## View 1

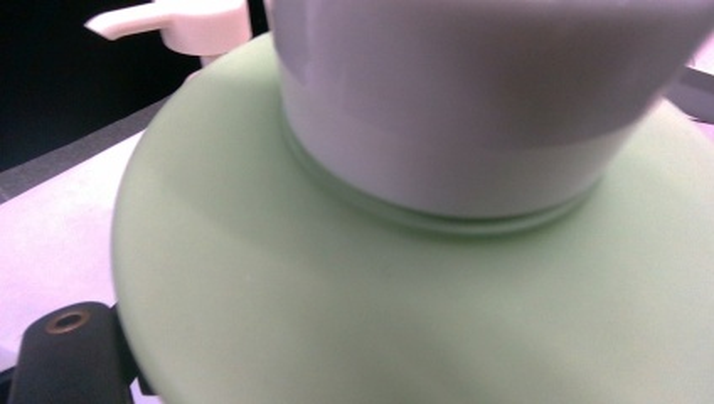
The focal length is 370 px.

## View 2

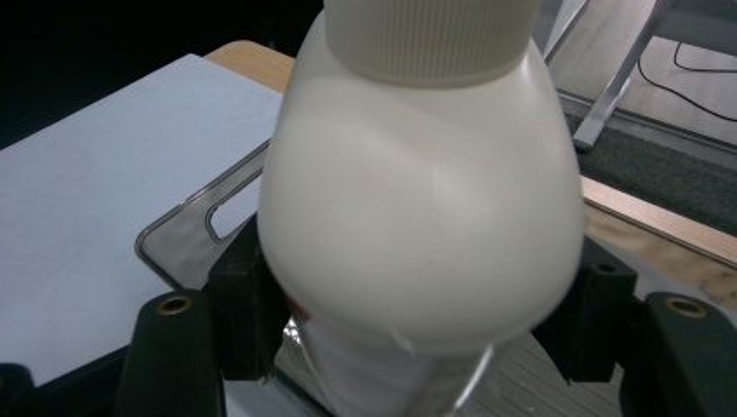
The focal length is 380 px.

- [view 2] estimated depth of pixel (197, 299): 6.8 cm.
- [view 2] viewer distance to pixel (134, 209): 28.5 cm.
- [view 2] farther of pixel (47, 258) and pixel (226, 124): Pixel (226, 124).
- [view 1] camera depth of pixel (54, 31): 103.6 cm.
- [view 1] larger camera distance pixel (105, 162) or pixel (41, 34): Pixel (41, 34).
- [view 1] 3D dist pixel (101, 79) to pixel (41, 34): 19.5 cm.
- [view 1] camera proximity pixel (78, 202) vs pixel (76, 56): Pixel (78, 202).
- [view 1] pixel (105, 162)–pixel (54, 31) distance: 95.4 cm.
